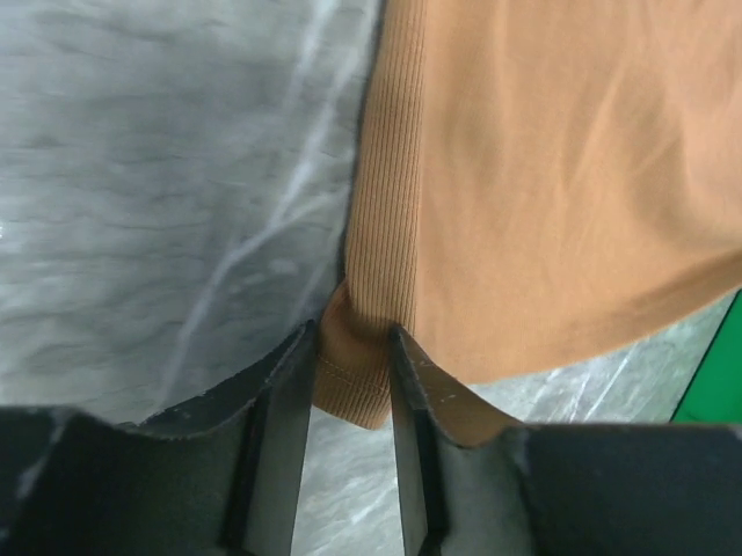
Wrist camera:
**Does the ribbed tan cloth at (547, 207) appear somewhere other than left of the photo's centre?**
Yes

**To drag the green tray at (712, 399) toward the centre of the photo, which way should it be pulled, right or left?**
Left

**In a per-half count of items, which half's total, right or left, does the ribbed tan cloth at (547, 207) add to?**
Right

